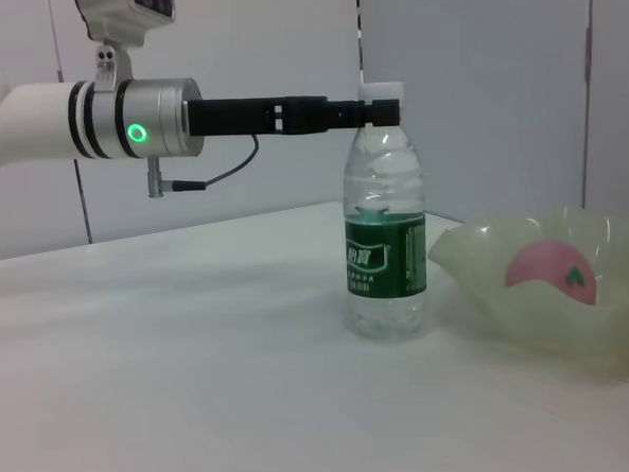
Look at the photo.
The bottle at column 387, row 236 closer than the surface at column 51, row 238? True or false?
True
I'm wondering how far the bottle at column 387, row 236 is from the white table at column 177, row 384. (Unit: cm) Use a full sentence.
In the real scene, the white table at column 177, row 384 and the bottle at column 387, row 236 are separated by 17.3 cm, point to point.
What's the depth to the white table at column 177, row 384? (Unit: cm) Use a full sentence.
The depth at the white table at column 177, row 384 is 42.8 cm.
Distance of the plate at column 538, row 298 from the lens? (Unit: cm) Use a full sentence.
In this image, the depth of the plate at column 538, row 298 is roughly 39.8 cm.
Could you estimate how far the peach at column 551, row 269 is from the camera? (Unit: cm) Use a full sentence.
The peach at column 551, row 269 has a depth from the camera of 47.0 cm.
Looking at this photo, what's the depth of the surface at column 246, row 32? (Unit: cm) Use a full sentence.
The surface at column 246, row 32 has a depth from the camera of 84.9 cm.
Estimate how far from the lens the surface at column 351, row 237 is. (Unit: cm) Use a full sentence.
In this image, the depth of the surface at column 351, row 237 is roughly 45.9 cm.
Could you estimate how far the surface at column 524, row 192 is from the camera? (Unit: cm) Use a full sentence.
The z-distance from the camera to the surface at column 524, row 192 is 67.6 cm.
